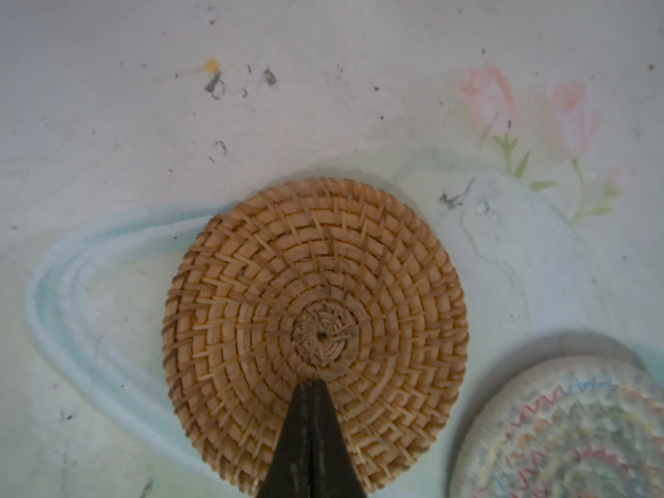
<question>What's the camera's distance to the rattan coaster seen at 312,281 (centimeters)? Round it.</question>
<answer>10 cm</answer>
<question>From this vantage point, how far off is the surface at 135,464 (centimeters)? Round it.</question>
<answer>9 cm</answer>
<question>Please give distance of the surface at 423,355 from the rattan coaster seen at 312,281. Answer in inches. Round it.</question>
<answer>2 in</answer>
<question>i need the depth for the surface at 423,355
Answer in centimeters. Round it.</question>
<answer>10 cm</answer>
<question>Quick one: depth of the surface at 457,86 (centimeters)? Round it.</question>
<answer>11 cm</answer>
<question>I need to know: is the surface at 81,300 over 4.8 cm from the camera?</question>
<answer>yes</answer>
